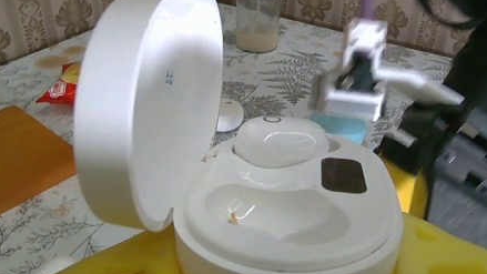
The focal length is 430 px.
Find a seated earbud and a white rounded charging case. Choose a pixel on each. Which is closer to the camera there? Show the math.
Seated earbud: pixel (270, 141), depth ≈ 9.1 cm
White rounded charging case: pixel (288, 243), depth ≈ 6.1 cm
Comparison: 6.1 < 9.1
Closer to the camera: white rounded charging case
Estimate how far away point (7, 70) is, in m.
0.53
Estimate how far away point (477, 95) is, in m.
0.24
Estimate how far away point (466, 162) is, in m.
0.21
